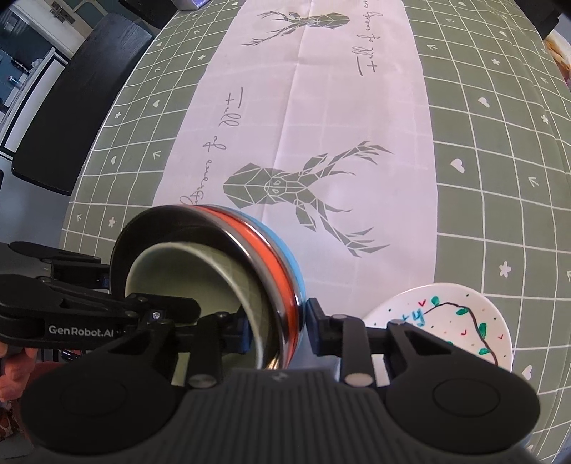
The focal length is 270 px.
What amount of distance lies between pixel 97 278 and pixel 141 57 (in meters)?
0.558

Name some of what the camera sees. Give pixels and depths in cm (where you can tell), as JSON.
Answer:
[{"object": "dark bench", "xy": [71, 89]}, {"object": "white painted plate", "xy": [446, 321], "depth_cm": 16.4}]

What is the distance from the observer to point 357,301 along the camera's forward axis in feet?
0.682

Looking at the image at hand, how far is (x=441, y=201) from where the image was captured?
20.6cm

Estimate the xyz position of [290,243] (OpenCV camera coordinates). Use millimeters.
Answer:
(8, 2, 234)

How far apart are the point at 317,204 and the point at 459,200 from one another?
13.3cm

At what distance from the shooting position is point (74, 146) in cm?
36.4

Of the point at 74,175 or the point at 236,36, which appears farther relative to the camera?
the point at 74,175

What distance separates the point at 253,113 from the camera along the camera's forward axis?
28.1cm

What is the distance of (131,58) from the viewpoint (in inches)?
16.78

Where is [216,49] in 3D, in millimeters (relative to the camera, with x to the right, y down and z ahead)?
(-104, -306, 339)

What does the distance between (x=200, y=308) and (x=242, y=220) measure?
0.068m

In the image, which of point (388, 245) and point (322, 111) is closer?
point (388, 245)

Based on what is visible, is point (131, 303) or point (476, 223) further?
point (476, 223)

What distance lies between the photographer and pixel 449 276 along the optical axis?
0.623ft

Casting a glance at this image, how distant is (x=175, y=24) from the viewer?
0.417 m

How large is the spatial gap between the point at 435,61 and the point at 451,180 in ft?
0.569

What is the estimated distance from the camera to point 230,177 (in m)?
0.268
